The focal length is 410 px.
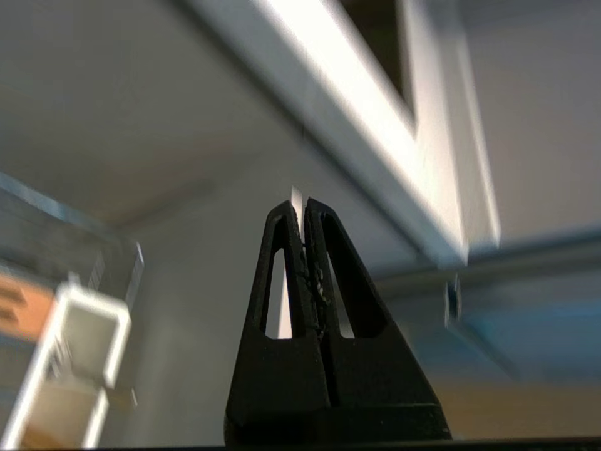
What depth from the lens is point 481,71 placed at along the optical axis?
716mm

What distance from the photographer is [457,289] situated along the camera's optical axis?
64.0 centimetres

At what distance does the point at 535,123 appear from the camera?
61.7 cm

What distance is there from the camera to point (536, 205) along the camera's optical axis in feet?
1.85

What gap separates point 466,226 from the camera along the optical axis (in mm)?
599

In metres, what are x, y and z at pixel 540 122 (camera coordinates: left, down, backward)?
(-0.346, -0.149, -0.612)

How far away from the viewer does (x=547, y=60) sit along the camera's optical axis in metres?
0.65

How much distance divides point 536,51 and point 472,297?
0.41 metres

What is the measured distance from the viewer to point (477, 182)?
620mm

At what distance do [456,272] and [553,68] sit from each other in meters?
0.34

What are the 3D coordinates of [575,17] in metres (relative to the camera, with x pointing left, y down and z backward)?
(-0.423, -0.320, -0.656)

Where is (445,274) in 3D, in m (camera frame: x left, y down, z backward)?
(-0.225, 0.076, -0.651)

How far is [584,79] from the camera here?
60.5 centimetres

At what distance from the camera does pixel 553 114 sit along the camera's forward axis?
607 millimetres
